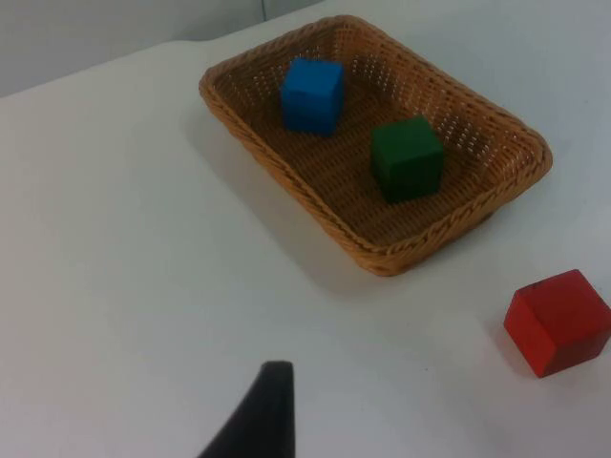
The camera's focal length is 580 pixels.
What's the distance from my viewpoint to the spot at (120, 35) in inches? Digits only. 27.4
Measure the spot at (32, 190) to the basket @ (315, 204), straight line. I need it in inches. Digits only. 11.8
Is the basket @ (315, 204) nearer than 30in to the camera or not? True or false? true
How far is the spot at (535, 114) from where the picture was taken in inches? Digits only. 23.5
